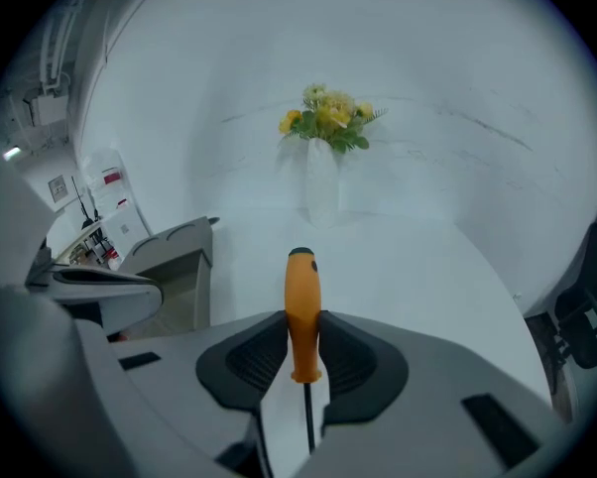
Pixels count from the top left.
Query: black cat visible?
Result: nope
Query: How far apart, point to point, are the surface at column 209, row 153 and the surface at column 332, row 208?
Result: 46.7 centimeters
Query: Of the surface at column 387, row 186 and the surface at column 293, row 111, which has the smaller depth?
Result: the surface at column 293, row 111
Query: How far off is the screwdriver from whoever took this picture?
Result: 9.6 centimeters
